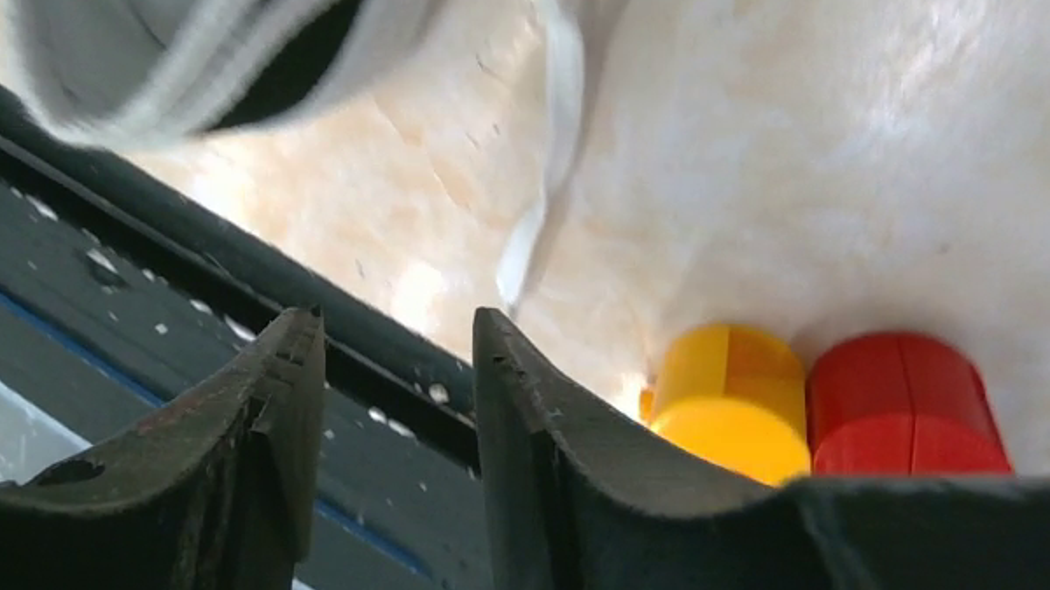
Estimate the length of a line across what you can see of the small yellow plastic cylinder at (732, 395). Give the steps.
Actual span ≈ 3.7 cm
Endpoints: (662, 367), (805, 424)
Apparent span = sqrt((805 - 662)^2 + (424 - 367)^2) = 154 px
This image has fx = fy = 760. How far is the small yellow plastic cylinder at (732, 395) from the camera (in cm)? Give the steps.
Distance = focal length * actual span / apparent span = 760 * 3.7 / 154 = 18.3 cm
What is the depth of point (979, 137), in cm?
15.9
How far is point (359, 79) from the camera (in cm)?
18.7
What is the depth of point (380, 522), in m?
0.295
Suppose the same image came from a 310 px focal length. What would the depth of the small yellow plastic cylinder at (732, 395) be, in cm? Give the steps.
Distance = focal length * actual span / apparent span = 310 * 3.7 / 154 = 7.4 cm
